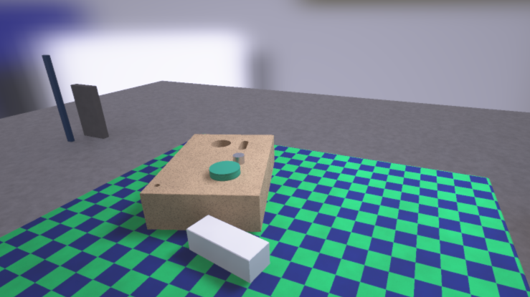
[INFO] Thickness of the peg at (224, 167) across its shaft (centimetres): 4 centimetres
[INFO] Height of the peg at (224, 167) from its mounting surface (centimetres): 1 centimetre
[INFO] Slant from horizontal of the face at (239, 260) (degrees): 89 deg
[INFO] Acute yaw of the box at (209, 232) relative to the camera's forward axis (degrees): 52 deg
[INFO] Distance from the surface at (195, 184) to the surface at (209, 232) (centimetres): 8 centimetres
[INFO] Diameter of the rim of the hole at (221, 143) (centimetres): 3 centimetres
